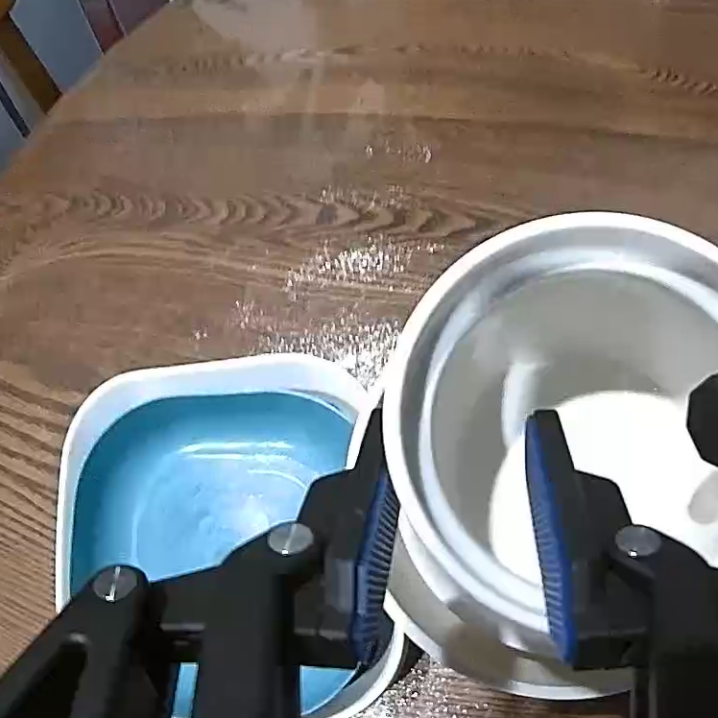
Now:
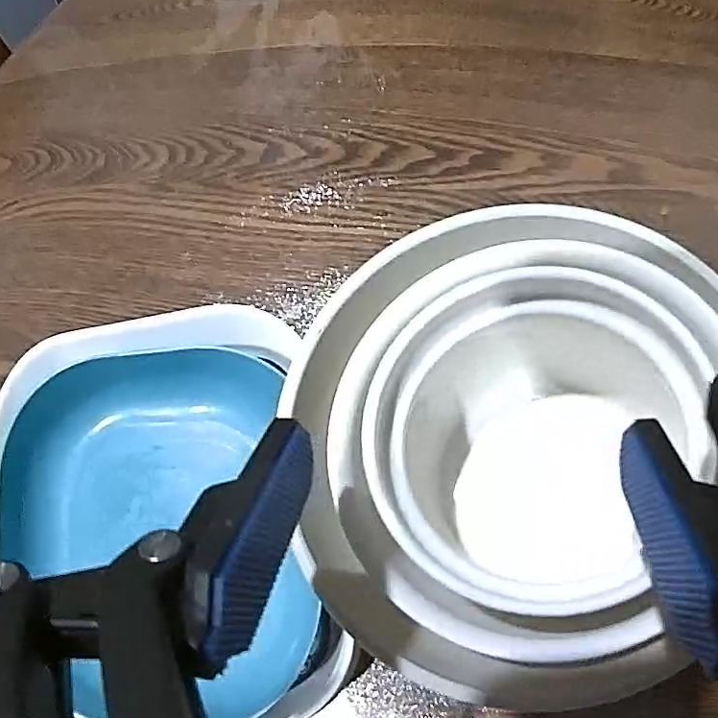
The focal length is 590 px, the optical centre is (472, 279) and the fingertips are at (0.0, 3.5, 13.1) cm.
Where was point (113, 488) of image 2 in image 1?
[184, 511]
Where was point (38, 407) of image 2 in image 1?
[115, 437]
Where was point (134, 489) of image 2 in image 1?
[205, 511]
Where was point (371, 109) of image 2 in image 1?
[417, 178]
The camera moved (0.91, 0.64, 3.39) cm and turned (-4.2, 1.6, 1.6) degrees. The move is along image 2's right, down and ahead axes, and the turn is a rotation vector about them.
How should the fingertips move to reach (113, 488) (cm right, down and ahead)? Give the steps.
Match in image 1: (184, 511)
Lens distortion: too large to triangulate
Depth by eye: about 17.4 cm
Right of the camera: about -12.9 cm
Down from the camera: about 7.5 cm
Offset = (right, down, depth) - fingertips = (-12.9, 7.5, 17.4) - (0.0, 3.5, 13.1) = (-12.9, 4.0, 4.3) cm
Between the fingers? no
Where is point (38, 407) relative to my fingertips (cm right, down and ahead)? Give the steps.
Match in image 1: (115, 437)
Lens distortion: too large to triangulate
Depth by eye: about 16.9 cm
Right of the camera: about -15.9 cm
Down from the camera: about 4.7 cm
Offset = (right, down, depth) - fingertips = (-15.9, 4.7, 16.9) - (0.0, 3.5, 13.1) = (-15.9, 1.2, 3.8) cm
Between the fingers? no
